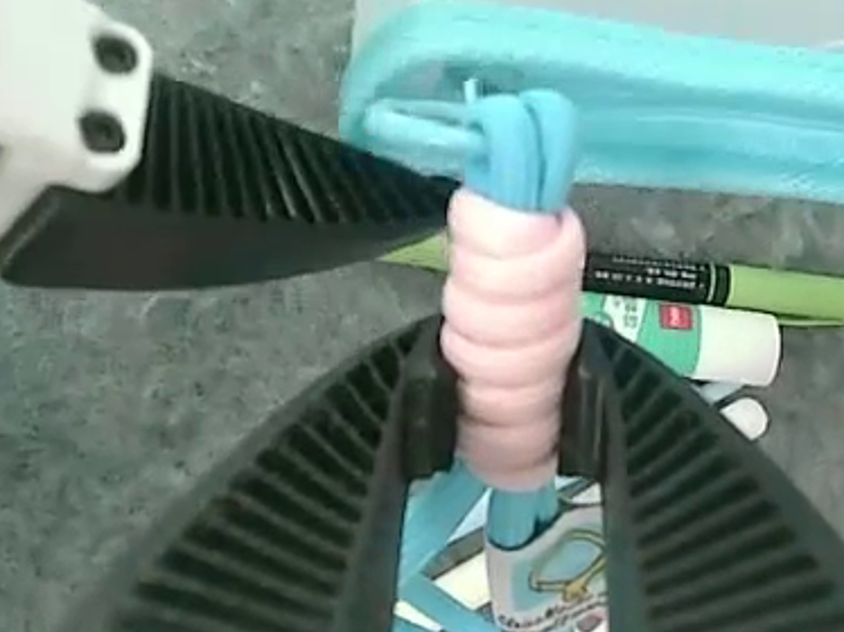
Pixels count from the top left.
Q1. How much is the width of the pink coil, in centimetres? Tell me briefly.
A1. I'd estimate 1.7 centimeters.

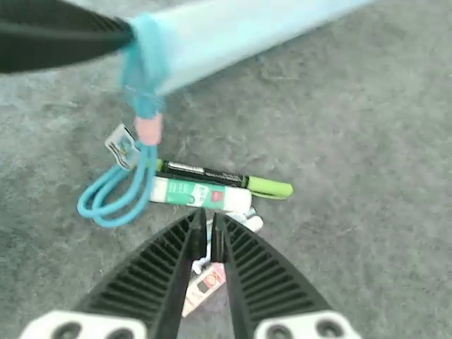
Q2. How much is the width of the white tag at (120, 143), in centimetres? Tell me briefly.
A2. I'd estimate 2.1 centimeters.

